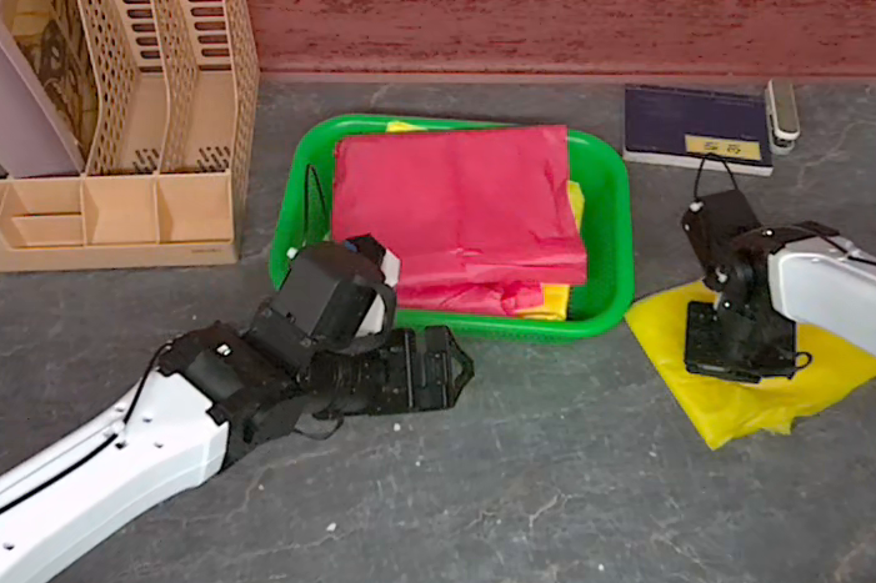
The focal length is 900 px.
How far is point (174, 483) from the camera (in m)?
0.538
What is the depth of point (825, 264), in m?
0.657
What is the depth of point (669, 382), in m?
0.952
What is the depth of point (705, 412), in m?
0.927
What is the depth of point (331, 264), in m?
0.622
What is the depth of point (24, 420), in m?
0.918
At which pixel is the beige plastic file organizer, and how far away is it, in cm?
(163, 91), 118.0 cm
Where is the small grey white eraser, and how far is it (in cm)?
(779, 139), 114.2 cm
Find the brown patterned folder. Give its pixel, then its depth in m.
(48, 14), 1.014 m
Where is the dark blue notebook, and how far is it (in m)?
(686, 130), 1.162 m
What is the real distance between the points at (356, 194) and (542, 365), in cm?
27.2
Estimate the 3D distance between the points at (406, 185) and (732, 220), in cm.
34.5
